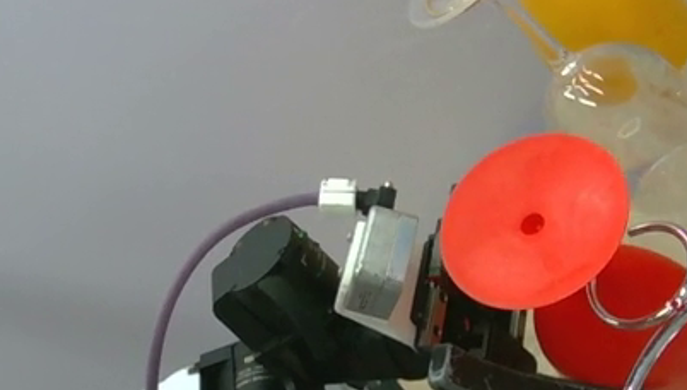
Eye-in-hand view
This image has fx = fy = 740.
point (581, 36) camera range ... 46 centimeters.
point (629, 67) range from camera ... 39 centimeters.
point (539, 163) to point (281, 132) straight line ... 47 centimeters.
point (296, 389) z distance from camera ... 45 centimeters.
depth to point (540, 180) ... 31 centimeters.
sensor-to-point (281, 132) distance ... 76 centimeters.
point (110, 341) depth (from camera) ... 77 centimeters.
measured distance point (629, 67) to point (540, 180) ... 12 centimeters.
